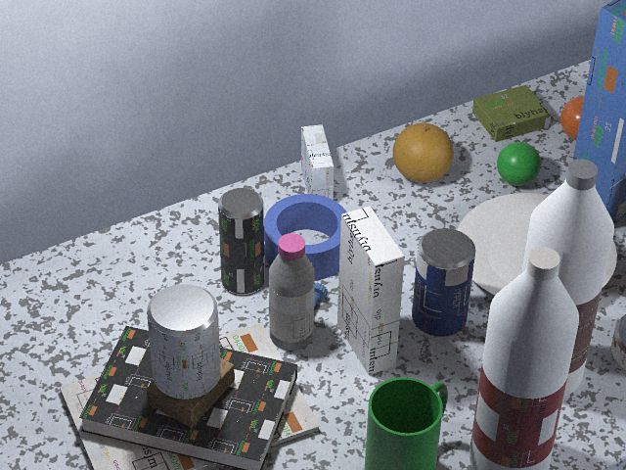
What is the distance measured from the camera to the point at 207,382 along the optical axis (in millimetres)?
1574

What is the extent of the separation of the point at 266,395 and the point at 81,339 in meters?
0.248

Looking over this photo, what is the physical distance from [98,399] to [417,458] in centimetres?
36.2

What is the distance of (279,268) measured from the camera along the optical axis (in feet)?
5.389

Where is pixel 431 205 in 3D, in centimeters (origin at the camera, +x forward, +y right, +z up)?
(190.0, 15.4, 3.9)

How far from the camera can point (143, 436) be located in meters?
1.594

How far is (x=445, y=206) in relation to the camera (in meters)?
1.899

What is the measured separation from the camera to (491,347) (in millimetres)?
1459

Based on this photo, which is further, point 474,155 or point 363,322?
point 474,155

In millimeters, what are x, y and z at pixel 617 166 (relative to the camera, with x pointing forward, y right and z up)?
(1799, 373, 83)

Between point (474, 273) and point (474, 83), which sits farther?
point (474, 83)

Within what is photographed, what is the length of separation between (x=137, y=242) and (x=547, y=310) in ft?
2.055

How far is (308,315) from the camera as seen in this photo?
1.690m

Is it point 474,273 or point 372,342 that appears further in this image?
point 474,273

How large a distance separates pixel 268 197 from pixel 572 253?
51.8cm

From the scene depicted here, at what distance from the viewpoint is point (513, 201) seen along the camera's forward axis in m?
1.880

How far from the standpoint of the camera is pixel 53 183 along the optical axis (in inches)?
84.46

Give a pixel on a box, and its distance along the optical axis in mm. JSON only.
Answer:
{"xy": [370, 289], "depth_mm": 1604}
